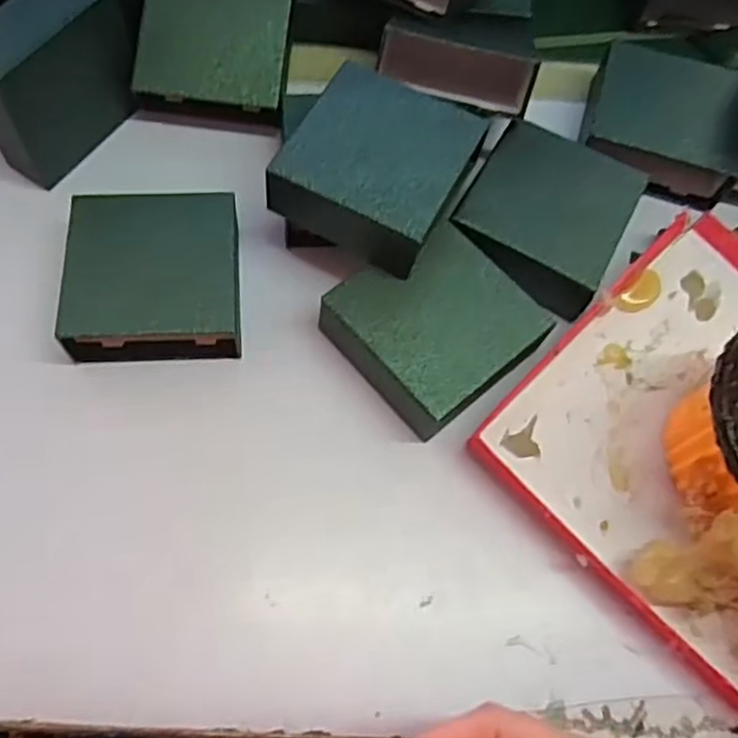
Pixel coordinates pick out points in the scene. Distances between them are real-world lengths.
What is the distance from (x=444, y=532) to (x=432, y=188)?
17.8cm

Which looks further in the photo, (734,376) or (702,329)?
(702,329)

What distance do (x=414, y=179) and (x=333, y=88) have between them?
0.077 meters

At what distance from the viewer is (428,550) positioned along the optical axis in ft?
1.194

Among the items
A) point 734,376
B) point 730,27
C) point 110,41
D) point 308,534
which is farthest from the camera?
point 730,27

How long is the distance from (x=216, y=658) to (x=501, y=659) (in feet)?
0.453

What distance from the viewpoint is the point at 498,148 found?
1.411ft

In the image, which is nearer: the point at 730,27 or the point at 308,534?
the point at 308,534

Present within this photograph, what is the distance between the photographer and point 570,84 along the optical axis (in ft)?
1.642

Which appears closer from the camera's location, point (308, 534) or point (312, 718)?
point (312, 718)

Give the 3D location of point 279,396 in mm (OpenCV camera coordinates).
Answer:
(-50, 15, 392)

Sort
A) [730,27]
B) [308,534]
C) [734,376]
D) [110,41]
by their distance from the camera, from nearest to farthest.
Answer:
[734,376], [308,534], [110,41], [730,27]

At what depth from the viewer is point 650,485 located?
0.386 metres

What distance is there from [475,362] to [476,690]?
0.159 metres

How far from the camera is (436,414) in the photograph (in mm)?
358

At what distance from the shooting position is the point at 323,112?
0.382 m

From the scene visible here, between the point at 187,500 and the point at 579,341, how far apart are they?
233mm

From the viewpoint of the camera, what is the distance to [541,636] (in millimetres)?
355

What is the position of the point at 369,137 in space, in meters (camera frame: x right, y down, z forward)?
(0.000, -0.125, 0.377)

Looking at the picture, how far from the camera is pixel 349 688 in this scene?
33.8 cm

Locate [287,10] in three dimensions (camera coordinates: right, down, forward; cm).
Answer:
(-5.1, -22.2, 42.6)

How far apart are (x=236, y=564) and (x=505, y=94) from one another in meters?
0.346

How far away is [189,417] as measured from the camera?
37.9 cm
